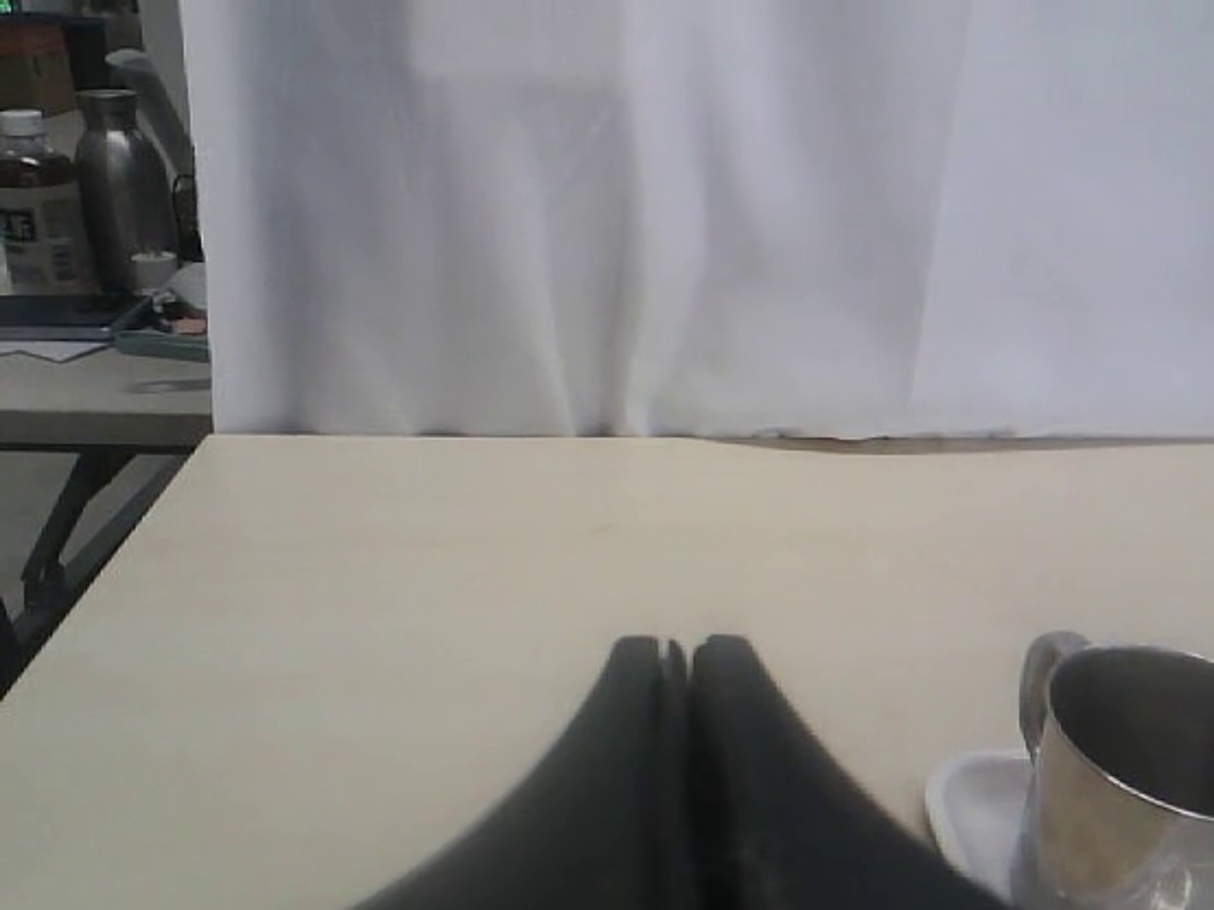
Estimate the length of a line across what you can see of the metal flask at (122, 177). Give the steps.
Actual size ≈ 14.4 cm
Endpoints: (108, 90), (135, 251)
Size in the image = √((135 − 108)² + (251 − 90)²) = 163 px
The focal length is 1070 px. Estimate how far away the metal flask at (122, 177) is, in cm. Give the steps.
Distance from the camera = focal length × actual size / size in the image = 1070 × 14.4 / 163 = 94.5 cm
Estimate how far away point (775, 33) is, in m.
0.591
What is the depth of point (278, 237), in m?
0.631
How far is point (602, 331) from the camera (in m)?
0.666
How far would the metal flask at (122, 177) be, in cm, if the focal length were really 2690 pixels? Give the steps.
Distance from the camera = focal length × actual size / size in the image = 2690 × 14.4 / 163 = 237.6 cm
